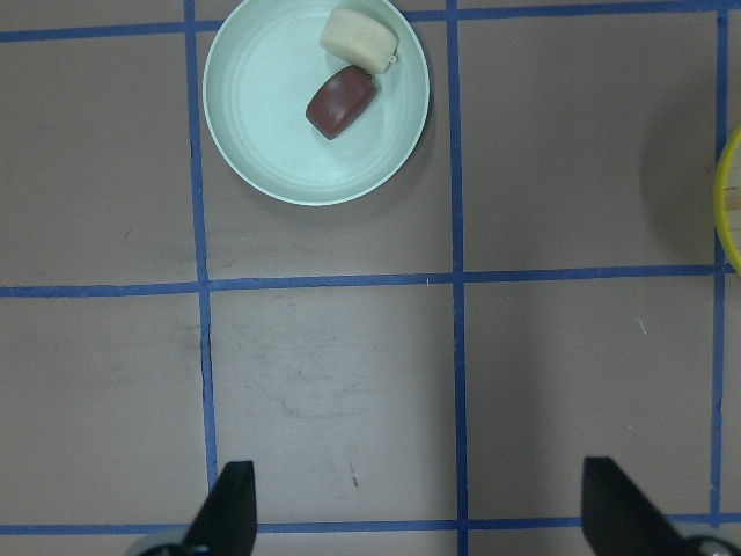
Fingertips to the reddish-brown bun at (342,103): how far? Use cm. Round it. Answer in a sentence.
I'd put it at 36 centimeters.
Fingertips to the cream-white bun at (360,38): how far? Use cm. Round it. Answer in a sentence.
I'd put it at 41 centimeters.
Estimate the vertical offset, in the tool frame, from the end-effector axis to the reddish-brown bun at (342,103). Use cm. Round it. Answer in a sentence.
The gripper should go 18 centimeters up.
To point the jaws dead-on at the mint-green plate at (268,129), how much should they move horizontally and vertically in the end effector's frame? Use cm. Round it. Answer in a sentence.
Move 11 centimeters left and 16 centimeters up.
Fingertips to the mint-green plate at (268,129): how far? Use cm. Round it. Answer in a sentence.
I'd put it at 40 centimeters.
